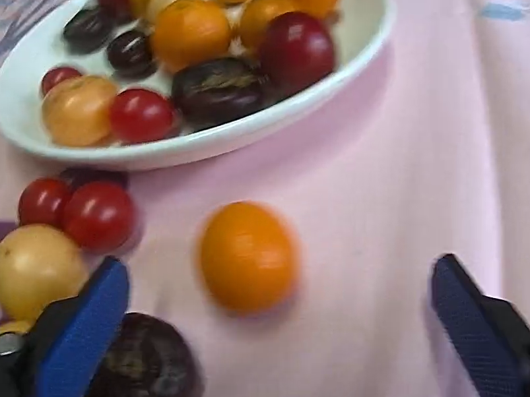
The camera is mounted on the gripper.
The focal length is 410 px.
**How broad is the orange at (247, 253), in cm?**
3 cm

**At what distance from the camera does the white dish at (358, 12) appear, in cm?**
24 cm

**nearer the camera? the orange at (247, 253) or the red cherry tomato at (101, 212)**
the orange

